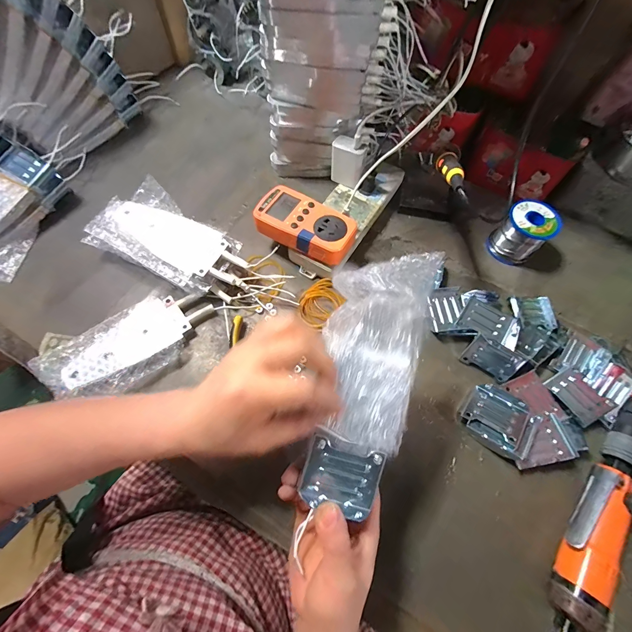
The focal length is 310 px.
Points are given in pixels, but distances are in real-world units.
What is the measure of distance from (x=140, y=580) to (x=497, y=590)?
32.9cm

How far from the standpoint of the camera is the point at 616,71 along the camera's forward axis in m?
0.405

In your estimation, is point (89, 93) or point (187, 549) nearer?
point (187, 549)

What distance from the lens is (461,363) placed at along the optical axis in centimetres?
38.7

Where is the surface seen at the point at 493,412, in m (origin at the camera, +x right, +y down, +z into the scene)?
(0.196, 0.107, 0.337)

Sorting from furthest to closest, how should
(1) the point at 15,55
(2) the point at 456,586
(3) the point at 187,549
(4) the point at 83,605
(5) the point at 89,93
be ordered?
1. (5) the point at 89,93
2. (1) the point at 15,55
3. (3) the point at 187,549
4. (2) the point at 456,586
5. (4) the point at 83,605

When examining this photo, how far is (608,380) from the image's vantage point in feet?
1.176

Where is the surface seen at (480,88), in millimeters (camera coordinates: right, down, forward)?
(249, -345, 463)

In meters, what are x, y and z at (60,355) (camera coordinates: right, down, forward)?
(-0.285, 0.044, 0.340)

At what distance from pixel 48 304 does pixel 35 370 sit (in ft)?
0.326

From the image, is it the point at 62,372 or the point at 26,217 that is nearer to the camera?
the point at 62,372

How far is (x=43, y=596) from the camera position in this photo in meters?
0.187

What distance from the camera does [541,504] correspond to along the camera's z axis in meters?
0.324

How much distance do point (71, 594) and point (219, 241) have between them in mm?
332

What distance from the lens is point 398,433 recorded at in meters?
0.239

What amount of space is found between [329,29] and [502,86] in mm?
273

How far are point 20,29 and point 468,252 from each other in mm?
647

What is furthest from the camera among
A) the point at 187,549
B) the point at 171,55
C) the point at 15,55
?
the point at 171,55

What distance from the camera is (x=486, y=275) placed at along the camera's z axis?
0.440 m

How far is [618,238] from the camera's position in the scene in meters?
0.493

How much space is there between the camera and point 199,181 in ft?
1.608

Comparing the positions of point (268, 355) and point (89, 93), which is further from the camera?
point (89, 93)

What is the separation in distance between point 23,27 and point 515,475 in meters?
0.783
